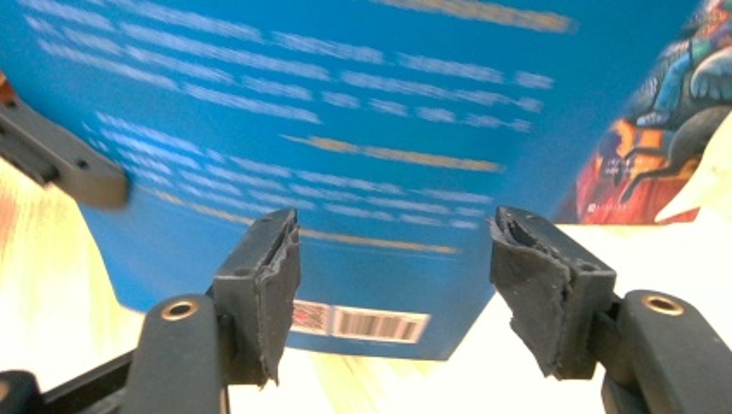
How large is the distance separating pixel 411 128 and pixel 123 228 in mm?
121

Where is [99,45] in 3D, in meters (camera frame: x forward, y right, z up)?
(0.099, -0.071, 0.043)

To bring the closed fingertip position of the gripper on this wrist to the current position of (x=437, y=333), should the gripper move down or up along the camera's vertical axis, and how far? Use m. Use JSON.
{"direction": "down", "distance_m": 0.051}

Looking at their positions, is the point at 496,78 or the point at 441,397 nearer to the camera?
the point at 496,78

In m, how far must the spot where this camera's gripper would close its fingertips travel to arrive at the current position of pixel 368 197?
0.015

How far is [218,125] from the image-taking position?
0.109 metres

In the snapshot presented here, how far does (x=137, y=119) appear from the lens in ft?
0.371

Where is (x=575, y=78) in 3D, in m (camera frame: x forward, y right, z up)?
(0.093, 0.053, 0.032)

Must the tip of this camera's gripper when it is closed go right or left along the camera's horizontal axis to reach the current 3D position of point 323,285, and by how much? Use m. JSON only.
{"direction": "left", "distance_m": 0.025}

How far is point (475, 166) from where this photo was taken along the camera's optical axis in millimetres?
111

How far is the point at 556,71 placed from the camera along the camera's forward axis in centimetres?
9.2

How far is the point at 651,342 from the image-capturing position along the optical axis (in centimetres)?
5.3

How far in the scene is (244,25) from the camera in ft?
0.295

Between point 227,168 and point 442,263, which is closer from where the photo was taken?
point 227,168

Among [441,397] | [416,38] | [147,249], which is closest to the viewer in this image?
[416,38]

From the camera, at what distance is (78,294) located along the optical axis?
19.3 centimetres

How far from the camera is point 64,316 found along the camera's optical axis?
0.602 ft

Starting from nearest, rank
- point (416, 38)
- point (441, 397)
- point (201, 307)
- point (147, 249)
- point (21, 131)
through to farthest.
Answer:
1. point (201, 307)
2. point (416, 38)
3. point (21, 131)
4. point (147, 249)
5. point (441, 397)

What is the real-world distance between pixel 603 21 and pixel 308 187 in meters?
0.088

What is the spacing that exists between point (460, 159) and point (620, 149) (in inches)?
7.78

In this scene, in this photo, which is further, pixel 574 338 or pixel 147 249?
pixel 147 249

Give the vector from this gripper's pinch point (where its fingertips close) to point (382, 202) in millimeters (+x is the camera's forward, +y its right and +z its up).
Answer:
(10, -3, 8)

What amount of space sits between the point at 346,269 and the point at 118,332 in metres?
0.124

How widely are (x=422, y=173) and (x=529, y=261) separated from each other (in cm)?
4.5

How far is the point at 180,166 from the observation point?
0.122 m

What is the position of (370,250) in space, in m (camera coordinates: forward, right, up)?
(0.137, 0.002, -0.016)
